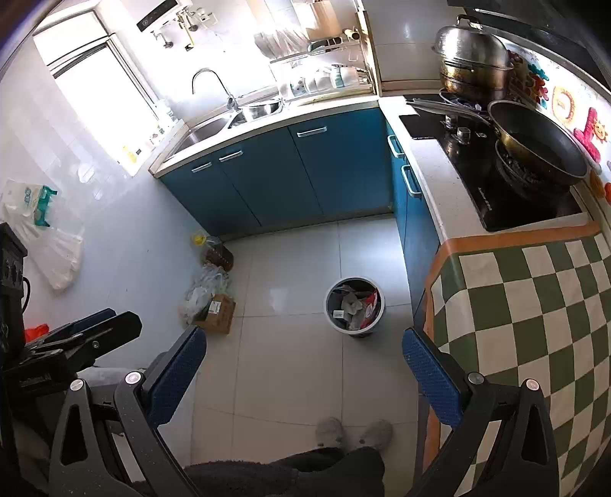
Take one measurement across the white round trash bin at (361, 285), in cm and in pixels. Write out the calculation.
Physical size: about 24.9 cm
Edge pixels: (327, 291), (380, 318)
Size in pixels = sqrt((380 - 327)^2 + (318 - 291)^2) = 59 px
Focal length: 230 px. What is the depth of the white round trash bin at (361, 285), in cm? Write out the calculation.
Depth = focal length * physical size / size in pixels = 230 * 24.9 / 59 = 97.1 cm
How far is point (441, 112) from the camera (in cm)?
36.4
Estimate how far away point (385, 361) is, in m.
0.993
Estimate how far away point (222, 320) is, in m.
1.278
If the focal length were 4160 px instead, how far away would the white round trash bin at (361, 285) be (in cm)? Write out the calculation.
Depth = focal length * physical size / size in pixels = 4160 * 24.9 / 59 = 1755.7 cm
